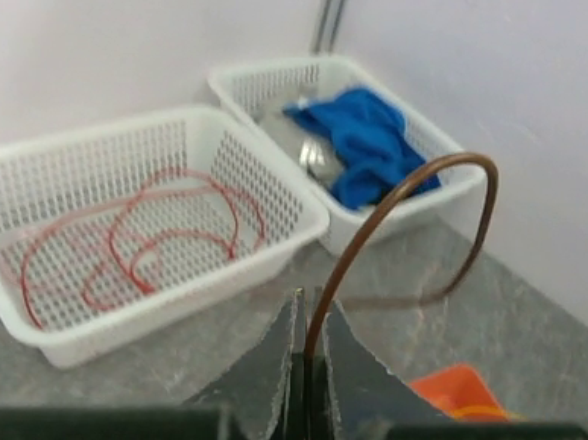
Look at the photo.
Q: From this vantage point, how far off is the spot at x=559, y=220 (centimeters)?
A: Maybe 78.9 cm.
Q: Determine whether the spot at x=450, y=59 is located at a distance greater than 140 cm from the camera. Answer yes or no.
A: No
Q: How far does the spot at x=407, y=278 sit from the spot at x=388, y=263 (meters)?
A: 0.034 m or so.
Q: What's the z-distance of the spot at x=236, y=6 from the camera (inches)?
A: Its depth is about 31.8 in.
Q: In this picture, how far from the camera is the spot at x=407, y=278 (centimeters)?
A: Around 77.1 cm.
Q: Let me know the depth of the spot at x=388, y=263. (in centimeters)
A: I'd say 78.6 cm.
